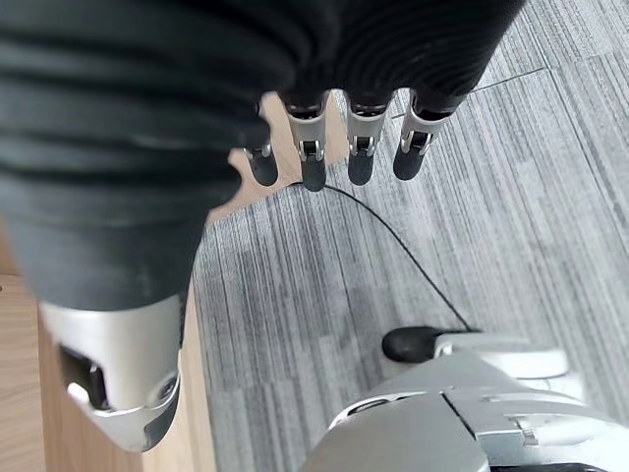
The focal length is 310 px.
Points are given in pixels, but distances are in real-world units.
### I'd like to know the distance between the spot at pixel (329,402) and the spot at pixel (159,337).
61.5 cm

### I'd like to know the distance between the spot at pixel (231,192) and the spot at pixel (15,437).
84.9 cm

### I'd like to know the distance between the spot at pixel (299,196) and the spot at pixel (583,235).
52.7 cm

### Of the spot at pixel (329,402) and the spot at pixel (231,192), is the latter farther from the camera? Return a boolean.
false

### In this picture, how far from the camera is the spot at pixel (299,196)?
69.3 cm

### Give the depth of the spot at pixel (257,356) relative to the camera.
66.4 cm

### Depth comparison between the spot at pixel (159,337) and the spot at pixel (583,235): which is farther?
the spot at pixel (583,235)

